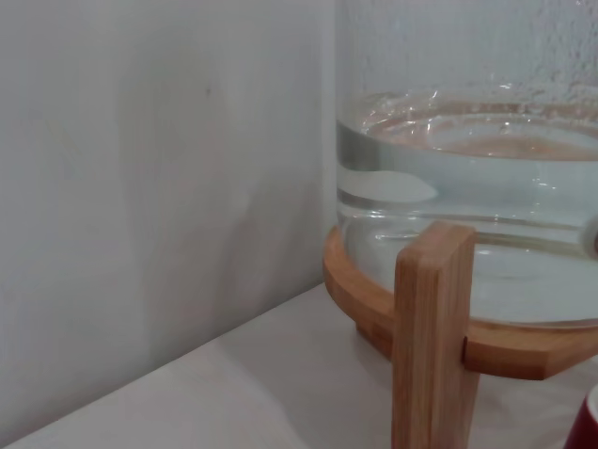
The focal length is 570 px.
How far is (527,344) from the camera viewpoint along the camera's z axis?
0.20 metres

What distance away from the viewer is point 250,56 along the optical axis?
35.5 centimetres

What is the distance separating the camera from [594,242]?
0.20m

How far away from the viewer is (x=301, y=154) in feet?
1.35

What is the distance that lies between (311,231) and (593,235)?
261mm

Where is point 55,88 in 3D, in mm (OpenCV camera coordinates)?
(-117, -65, 277)

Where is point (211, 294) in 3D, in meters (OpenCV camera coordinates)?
(-0.060, 0.047, 0.387)

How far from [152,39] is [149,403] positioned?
200mm

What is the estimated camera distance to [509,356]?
194mm

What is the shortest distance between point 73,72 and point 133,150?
5.2cm

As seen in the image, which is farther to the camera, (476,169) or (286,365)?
(286,365)

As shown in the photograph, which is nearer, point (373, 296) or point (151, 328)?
point (373, 296)

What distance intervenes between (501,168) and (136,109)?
0.20 m

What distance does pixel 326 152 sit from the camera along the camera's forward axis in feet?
1.42

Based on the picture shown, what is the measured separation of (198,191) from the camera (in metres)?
0.36

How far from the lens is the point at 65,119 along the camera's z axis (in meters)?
0.28

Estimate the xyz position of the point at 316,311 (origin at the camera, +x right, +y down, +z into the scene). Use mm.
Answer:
(12, 62, 409)

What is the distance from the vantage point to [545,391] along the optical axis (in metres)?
0.33

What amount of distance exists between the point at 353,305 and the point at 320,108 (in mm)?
217

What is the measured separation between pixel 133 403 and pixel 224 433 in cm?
5.9
